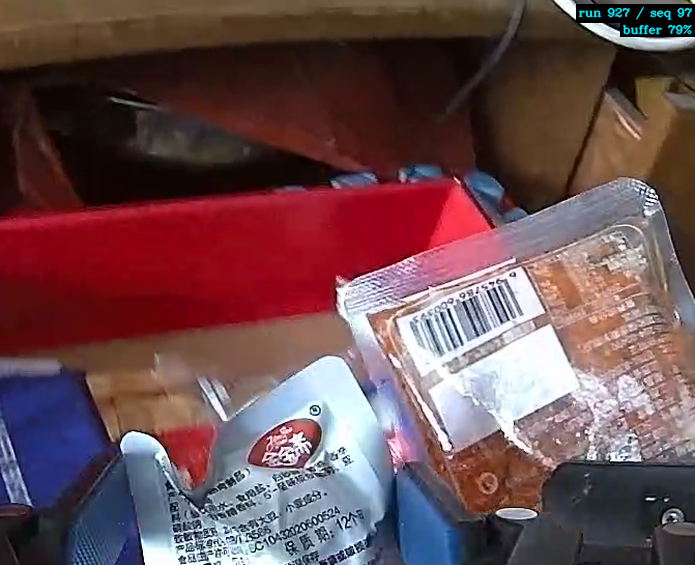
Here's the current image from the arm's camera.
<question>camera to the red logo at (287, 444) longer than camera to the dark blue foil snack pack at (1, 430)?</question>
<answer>No.</answer>
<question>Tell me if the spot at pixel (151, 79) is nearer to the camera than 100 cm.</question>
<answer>Yes.</answer>
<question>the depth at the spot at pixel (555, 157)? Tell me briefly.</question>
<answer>Roughly 54.7 cm.</answer>
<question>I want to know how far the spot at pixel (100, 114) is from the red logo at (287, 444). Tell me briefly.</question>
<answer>Around 31.7 cm, point to point.</answer>
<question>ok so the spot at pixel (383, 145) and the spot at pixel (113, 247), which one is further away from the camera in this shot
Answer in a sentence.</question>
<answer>My answer is the spot at pixel (383, 145).</answer>
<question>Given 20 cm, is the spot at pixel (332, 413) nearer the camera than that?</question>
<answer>Yes.</answer>
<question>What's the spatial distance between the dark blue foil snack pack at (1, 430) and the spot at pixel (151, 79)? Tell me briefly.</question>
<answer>Close to 23.4 cm.</answer>
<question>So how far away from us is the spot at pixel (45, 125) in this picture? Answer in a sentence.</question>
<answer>I'd estimate 38.8 cm.</answer>
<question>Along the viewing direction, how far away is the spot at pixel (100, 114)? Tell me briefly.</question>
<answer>Close to 41.3 cm.</answer>
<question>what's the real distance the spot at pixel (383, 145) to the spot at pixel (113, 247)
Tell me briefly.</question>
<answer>Straight line: 22.1 cm.</answer>
